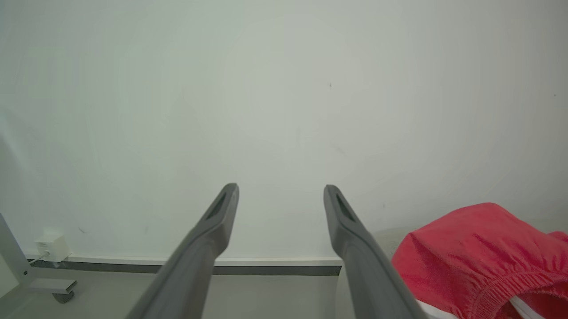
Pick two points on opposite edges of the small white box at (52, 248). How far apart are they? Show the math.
Physical span ≈ 11.0 cm
Edge pixels: (46, 234), (59, 261)
Span in pixels = √((59 − 46)² + (261 − 234)²) = 30 px
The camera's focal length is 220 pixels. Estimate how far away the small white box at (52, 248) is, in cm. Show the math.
Distance from the camera = focal length × physical span / span in pixels = 220 × 11.0 / 30 = 80.7 cm
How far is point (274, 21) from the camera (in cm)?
48.9
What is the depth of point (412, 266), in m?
0.258
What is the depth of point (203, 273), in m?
0.072
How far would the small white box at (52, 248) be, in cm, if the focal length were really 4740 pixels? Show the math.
Distance from the camera = focal length × physical span / span in pixels = 4740 × 11.0 / 30 = 1738.0 cm
